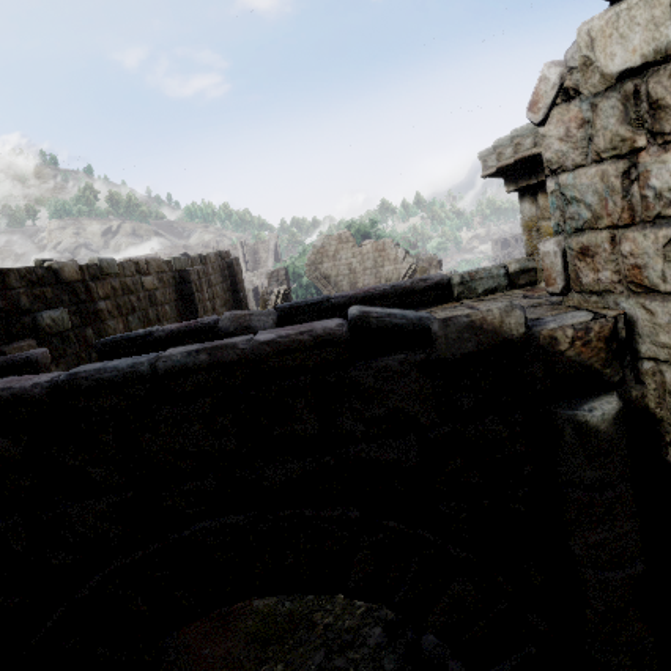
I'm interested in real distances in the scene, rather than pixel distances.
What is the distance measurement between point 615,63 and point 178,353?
118 inches

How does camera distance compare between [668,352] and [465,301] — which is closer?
[668,352]

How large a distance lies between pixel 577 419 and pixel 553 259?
118cm

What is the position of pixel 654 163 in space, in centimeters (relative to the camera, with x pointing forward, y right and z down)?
(267, 179, -97)

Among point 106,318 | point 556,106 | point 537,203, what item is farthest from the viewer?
point 106,318

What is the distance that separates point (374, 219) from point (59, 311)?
5907 centimetres

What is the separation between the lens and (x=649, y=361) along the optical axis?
3029 mm

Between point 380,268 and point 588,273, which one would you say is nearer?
point 588,273

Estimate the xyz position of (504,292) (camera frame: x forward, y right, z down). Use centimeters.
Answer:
(471, 162, -42)

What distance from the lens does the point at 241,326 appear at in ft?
15.3

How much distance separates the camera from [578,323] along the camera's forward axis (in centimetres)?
302

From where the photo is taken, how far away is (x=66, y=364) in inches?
354

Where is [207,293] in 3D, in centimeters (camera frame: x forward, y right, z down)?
(1625, -404, -138)

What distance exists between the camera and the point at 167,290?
13.9 metres

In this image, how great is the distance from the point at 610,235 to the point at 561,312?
1.91 ft

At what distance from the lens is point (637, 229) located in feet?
9.43

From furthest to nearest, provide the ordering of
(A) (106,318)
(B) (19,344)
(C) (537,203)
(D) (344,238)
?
(D) (344,238) > (A) (106,318) > (B) (19,344) > (C) (537,203)

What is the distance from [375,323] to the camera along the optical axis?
10.2 ft

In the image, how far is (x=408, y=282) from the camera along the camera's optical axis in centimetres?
474

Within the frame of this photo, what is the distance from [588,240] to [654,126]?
0.80m

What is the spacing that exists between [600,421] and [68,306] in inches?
357

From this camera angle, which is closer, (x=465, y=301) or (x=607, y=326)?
(x=607, y=326)

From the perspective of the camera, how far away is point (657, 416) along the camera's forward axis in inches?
121
